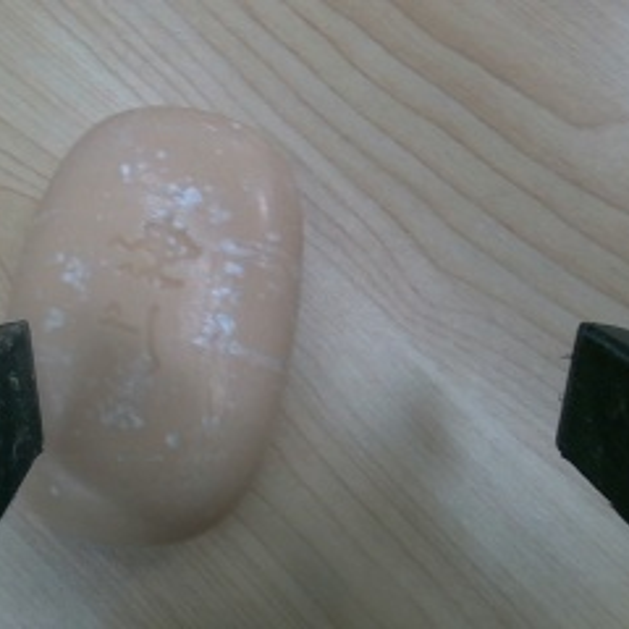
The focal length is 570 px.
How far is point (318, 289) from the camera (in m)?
0.135
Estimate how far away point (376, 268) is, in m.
0.136
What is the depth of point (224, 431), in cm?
11.0
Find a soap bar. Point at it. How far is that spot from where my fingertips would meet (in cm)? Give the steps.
Where the fingertips would meet: pixel (298, 347), depth ≈ 11.2 cm
Soap bar: pixel (155, 289), depth ≈ 11.4 cm
Ahead = object depth - fingertip depth = 11.4 - 11.2 = 0.2 cm
Right of the fingertips ≈ -2.8 cm
Down from the fingertips ≈ -1.1 cm
Total distance = √(ahead² + right² + down²) = √(0.2² + (-2.8)² + (-1.1)²) = 3.0 cm
